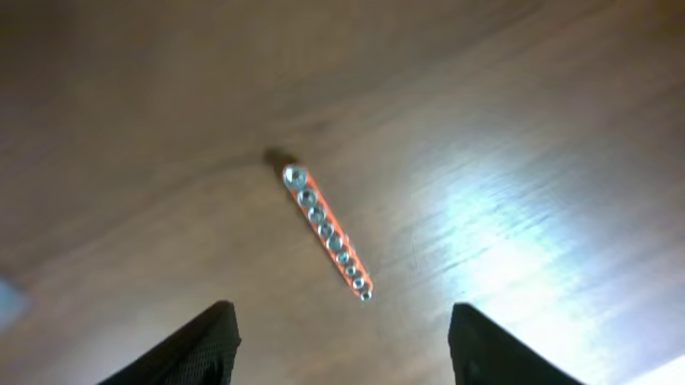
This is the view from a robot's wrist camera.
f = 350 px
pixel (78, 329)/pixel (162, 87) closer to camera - pixel (162, 87)
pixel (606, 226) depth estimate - 300 mm
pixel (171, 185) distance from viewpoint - 246 mm
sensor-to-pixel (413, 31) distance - 238 mm
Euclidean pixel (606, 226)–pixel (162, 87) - 371 mm
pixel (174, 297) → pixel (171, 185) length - 91 mm
